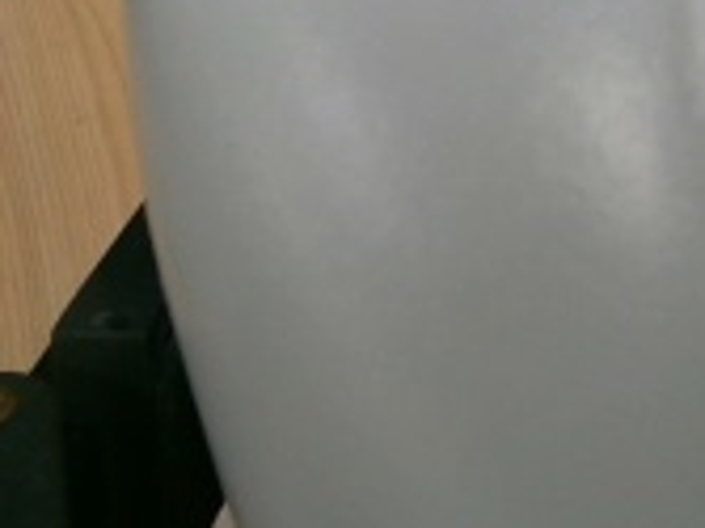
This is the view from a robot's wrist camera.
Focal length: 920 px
[INFO] the bottle @ (610, 225) depth estimate (meters): 0.056
[INFO] point (268, 302) depth estimate (meters): 0.064
[INFO] point (86, 264) depth estimate (meters): 0.329
[INFO] point (702, 124) depth estimate (meters): 0.057
